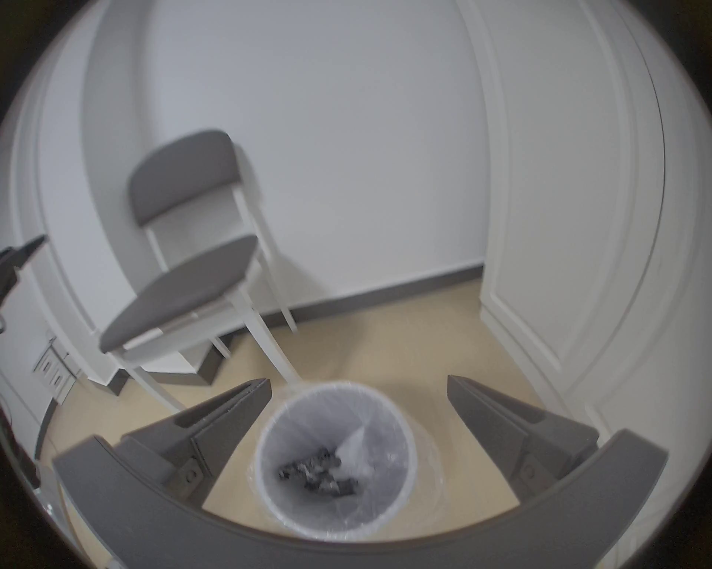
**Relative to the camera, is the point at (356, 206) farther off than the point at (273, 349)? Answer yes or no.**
Yes

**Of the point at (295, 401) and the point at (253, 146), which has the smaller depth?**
point at (295, 401)

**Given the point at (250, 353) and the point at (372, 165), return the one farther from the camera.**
point at (250, 353)

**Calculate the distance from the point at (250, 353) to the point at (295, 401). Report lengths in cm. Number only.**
55.9

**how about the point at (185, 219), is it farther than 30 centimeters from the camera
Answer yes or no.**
Yes

